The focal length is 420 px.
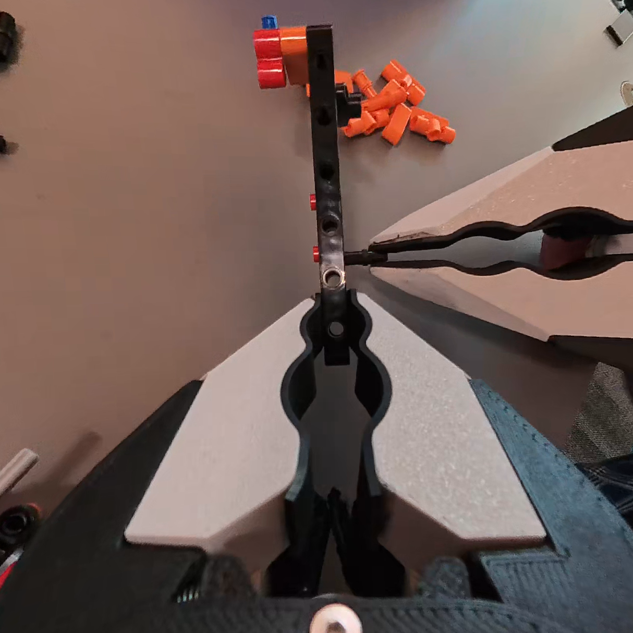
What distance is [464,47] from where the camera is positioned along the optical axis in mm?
261

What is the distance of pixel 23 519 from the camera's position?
0.358 feet

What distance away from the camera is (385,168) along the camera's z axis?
20.8 cm

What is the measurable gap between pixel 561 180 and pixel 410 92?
0.392ft

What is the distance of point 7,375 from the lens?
0.414ft

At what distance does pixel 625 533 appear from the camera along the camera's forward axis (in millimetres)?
59

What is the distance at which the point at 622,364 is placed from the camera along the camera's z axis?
5.10 inches

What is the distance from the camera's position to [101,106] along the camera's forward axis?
0.16 meters

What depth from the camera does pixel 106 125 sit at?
16.1cm

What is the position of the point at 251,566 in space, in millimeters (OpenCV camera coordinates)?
(-11, 42, 69)

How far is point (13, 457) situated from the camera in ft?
0.36

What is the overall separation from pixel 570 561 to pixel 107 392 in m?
0.13

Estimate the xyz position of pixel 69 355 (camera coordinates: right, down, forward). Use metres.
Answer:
(-0.076, 0.013, 0.134)

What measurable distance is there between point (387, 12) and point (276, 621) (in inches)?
11.15

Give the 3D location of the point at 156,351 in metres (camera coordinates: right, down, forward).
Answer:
(-0.053, 0.013, 0.144)
